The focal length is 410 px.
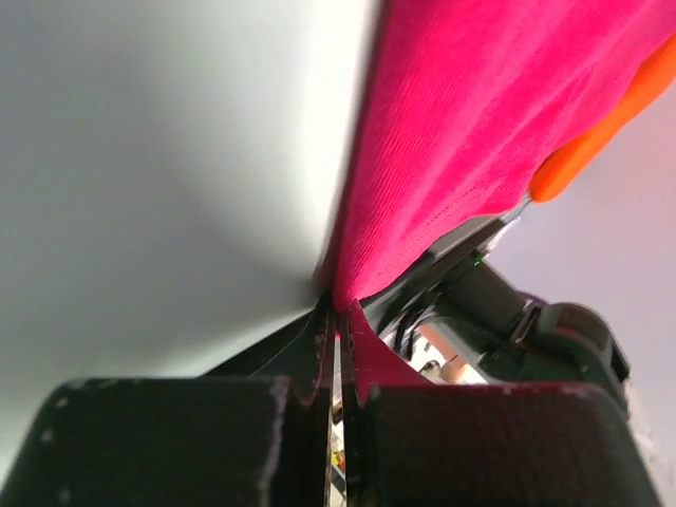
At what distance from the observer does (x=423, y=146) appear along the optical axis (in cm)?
11.3

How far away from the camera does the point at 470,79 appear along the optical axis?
0.107 meters

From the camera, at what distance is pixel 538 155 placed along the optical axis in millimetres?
202

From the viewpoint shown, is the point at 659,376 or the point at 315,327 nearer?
the point at 315,327

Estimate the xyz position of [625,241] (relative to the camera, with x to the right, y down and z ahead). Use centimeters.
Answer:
(37.0, -0.8, 53.1)

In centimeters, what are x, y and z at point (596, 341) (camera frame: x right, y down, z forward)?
(18.0, 6.6, 28.7)

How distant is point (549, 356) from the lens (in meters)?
0.289

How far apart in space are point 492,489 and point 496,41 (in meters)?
0.106

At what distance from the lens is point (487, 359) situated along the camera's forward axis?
31.0 centimetres

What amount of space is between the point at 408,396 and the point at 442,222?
151 millimetres

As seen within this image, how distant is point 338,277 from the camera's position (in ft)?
0.465

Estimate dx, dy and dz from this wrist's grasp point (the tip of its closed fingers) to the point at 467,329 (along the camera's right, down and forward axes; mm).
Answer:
(101, 46, 171)

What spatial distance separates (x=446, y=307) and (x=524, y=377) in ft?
0.247

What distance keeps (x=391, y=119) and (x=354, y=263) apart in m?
0.052

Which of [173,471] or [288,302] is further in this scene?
[288,302]

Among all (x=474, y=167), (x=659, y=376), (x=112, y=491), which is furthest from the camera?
(x=659, y=376)

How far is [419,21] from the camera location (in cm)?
8.1

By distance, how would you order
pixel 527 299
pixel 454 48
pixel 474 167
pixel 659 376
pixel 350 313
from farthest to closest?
pixel 659 376 > pixel 527 299 > pixel 474 167 > pixel 350 313 > pixel 454 48

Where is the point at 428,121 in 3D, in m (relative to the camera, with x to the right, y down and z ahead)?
(0.023, -0.033, 0.107)

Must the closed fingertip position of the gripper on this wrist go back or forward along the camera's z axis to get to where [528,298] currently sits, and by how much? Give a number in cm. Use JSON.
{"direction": "forward", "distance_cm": 18.7}

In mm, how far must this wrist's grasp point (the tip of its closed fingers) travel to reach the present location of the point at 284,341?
25

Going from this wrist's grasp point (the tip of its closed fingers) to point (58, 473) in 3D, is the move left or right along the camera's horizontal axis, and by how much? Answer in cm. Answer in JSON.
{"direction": "left", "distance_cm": 1.8}

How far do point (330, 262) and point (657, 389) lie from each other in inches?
25.05

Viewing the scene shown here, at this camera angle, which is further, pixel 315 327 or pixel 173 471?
pixel 315 327

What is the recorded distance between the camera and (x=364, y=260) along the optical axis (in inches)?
5.35

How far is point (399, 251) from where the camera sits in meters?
0.159

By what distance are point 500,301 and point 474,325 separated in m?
0.028
